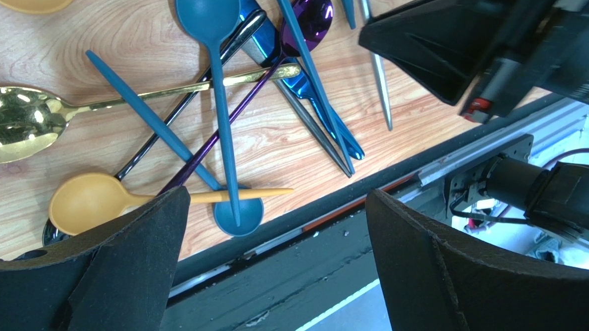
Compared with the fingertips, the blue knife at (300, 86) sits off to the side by 1.8 centimeters right.
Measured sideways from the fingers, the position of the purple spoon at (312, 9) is 2.5 centimeters right.
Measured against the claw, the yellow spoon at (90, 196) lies left.
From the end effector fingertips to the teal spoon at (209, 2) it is 13.2 centimeters.
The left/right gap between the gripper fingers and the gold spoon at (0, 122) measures 13.7 centimeters left.
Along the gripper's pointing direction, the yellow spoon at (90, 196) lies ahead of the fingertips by 2.7 centimeters.
